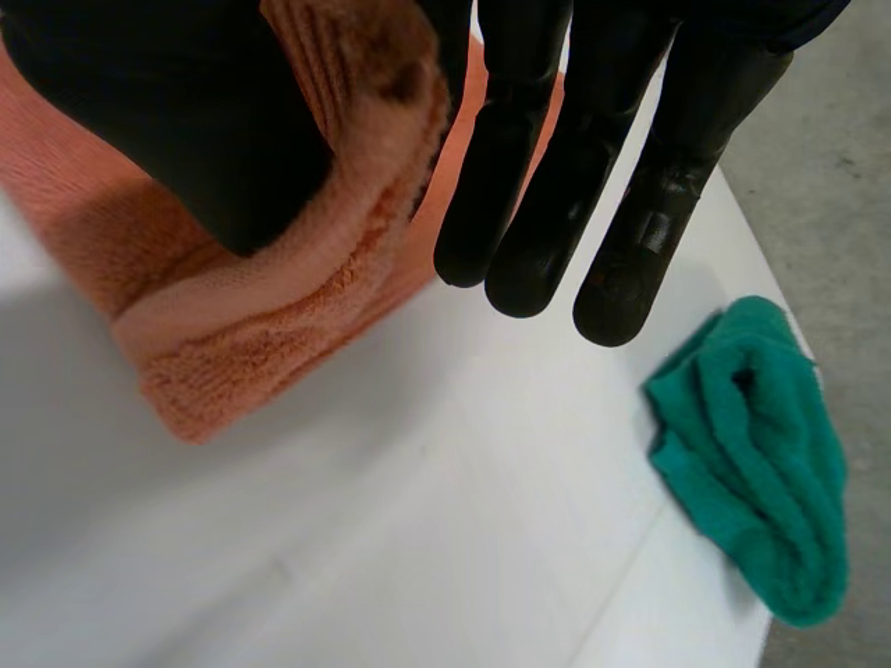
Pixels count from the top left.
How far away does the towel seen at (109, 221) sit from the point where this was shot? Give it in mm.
176 millimeters from the camera.
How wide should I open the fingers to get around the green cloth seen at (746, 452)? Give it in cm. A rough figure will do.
Roughly 10 centimeters.
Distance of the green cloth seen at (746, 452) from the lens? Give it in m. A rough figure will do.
Approximately 0.30 meters.
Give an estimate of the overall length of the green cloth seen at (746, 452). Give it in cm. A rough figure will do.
Estimated 19 centimeters.
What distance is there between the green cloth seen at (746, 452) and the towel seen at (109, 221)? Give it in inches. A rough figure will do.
My estimate is 13 inches.
